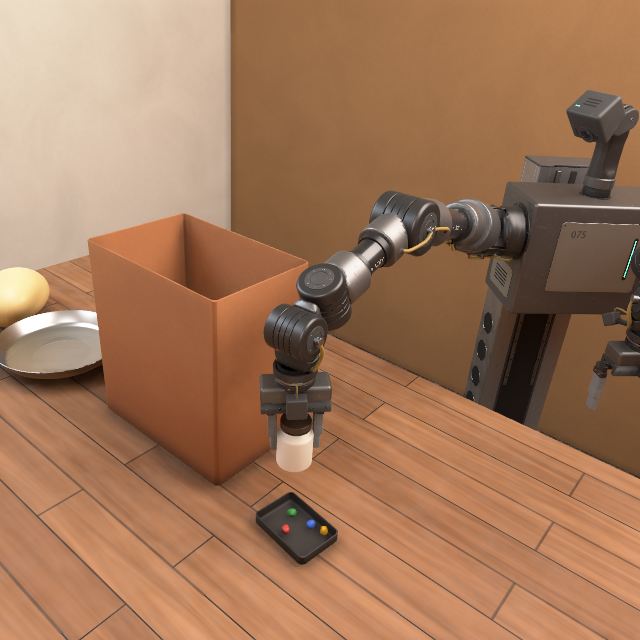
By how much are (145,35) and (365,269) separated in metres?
2.16

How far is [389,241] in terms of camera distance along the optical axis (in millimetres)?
990

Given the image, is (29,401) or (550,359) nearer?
(29,401)

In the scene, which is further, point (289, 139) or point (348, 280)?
point (289, 139)

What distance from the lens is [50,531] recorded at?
104.2cm

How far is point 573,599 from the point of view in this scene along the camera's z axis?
3.266 ft

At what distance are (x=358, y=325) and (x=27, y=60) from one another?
1805mm

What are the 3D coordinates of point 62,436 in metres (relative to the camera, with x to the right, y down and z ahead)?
(-0.533, 0.241, 1.255)

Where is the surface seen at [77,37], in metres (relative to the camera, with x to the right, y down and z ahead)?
(-0.947, -1.103, 2.368)

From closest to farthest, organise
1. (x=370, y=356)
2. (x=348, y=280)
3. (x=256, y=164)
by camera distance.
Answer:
(x=348, y=280) → (x=370, y=356) → (x=256, y=164)

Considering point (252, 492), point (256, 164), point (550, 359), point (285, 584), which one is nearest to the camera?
point (285, 584)

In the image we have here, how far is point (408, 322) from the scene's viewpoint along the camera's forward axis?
284.2cm

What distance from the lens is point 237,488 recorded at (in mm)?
1161

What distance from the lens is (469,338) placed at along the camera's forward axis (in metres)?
2.66

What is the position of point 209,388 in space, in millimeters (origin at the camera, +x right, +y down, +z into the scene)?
(-193, 119, 1057)

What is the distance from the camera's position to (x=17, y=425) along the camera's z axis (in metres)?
1.27

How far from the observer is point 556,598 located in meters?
0.99

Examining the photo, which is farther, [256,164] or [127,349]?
[256,164]

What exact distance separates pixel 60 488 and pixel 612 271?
1258 mm

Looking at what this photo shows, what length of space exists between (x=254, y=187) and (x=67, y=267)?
141.2cm

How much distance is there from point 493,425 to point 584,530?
0.32 meters

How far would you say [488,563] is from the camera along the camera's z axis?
3.435ft

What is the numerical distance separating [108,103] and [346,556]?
2.23 metres
